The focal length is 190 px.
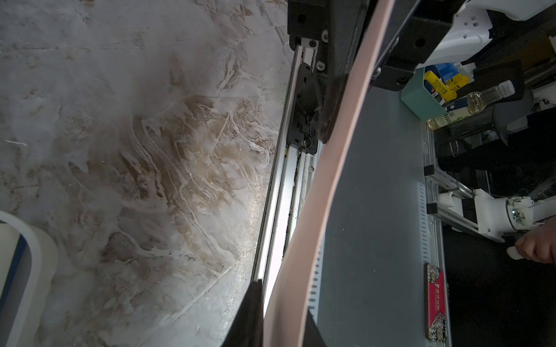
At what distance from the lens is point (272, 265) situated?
321 millimetres

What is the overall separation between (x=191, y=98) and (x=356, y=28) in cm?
28.1

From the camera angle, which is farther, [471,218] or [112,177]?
[471,218]

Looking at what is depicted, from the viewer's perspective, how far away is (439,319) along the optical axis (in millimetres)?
492

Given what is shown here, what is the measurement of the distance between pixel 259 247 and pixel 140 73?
30.6 cm

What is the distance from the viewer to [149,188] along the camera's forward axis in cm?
26.2

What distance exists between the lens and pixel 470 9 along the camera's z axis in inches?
11.65

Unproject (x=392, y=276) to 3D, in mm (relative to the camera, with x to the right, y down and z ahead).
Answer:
(275, 210, 451)

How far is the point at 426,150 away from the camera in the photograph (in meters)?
0.662

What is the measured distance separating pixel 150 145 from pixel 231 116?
13.3cm

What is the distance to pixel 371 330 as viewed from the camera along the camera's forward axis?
0.392 metres

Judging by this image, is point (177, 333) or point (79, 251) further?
point (177, 333)

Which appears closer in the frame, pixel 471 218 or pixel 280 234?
pixel 280 234

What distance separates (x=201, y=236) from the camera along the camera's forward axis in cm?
28.1

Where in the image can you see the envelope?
(336, 168)

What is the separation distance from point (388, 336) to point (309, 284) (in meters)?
0.501

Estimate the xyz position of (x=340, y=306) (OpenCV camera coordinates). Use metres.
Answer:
(0.126, 0.223, 0.368)

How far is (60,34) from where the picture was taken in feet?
0.825
